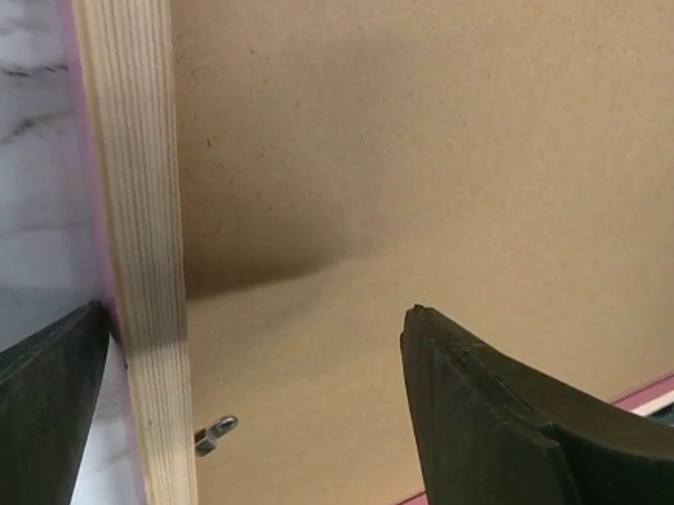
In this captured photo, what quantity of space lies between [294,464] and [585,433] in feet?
0.542

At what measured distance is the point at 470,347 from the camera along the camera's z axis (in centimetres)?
11.4

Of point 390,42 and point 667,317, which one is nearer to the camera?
point 390,42

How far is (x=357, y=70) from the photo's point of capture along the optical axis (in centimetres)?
13.9

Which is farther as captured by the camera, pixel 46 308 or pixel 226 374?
pixel 226 374

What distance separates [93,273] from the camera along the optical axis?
0.140 meters

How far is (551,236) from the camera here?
8.66 inches

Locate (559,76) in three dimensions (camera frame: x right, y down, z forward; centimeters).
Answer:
(6.3, -5.0, 17.5)

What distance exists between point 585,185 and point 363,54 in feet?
0.365

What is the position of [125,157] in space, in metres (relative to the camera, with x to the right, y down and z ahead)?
(-0.040, -0.018, 0.110)

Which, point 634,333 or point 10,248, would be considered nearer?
point 10,248

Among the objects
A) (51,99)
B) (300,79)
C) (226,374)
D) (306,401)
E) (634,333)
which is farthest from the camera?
(634,333)

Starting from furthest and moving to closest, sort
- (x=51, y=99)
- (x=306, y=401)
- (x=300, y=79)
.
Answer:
1. (x=306, y=401)
2. (x=300, y=79)
3. (x=51, y=99)

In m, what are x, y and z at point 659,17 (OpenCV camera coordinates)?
(0.094, -0.069, 0.183)

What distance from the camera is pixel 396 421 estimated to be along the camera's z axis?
24.3cm

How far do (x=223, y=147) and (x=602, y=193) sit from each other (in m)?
0.148

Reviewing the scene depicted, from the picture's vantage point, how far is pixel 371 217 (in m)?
0.170

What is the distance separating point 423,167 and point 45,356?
10.8cm

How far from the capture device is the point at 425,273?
0.197 metres

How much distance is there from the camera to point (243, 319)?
0.167 m

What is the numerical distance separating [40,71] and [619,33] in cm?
15.6

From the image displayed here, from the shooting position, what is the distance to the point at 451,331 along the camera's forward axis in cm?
12.3

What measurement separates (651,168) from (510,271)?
0.215ft
